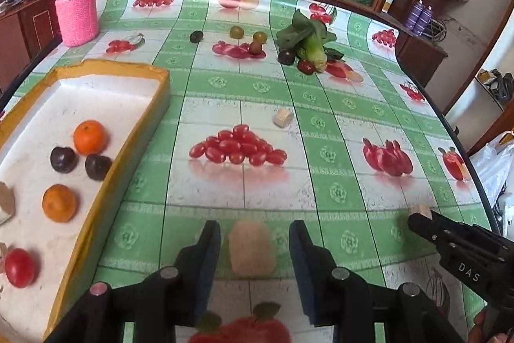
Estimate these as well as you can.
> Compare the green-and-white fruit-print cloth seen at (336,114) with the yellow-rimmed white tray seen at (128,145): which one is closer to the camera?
The yellow-rimmed white tray is the nearer one.
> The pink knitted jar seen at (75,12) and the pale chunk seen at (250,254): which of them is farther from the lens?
The pink knitted jar, by depth.
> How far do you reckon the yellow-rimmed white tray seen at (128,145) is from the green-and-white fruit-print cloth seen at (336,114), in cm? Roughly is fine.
It comes to 26 centimeters.
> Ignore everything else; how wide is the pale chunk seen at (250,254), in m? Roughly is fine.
Probably around 0.04 meters.
